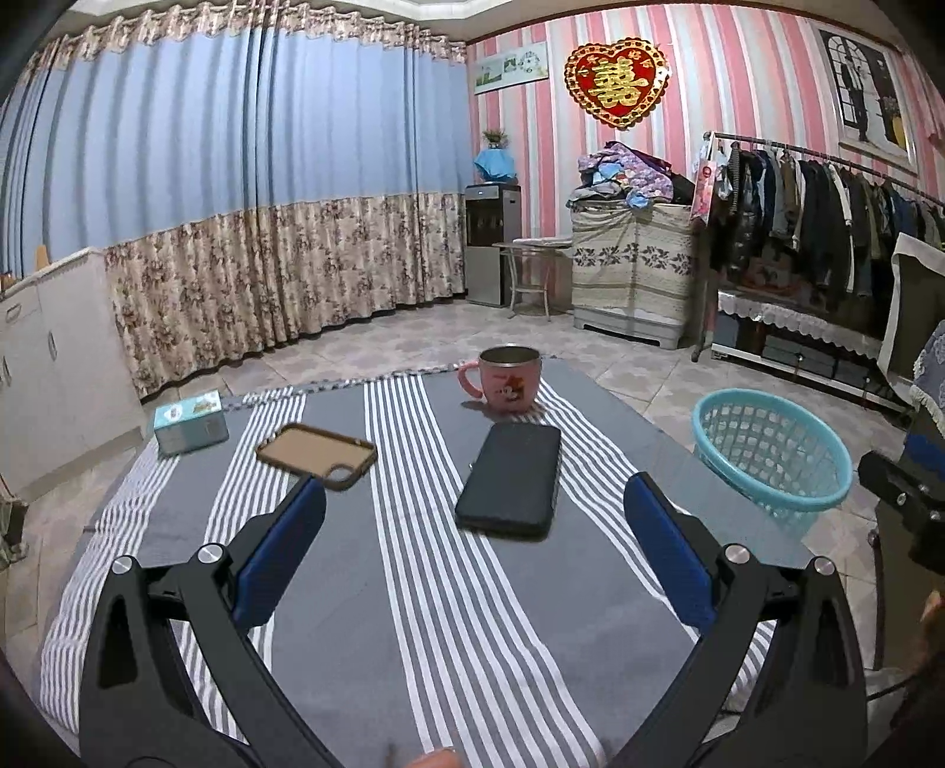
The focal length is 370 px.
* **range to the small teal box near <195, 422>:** 37.1 centimetres.
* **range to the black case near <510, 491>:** 30.5 centimetres.
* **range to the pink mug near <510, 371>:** 42.8 centimetres.
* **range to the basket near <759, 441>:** 43.4 centimetres.
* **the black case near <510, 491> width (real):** 7.9 centimetres.
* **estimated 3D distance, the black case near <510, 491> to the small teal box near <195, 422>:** 40.0 centimetres.
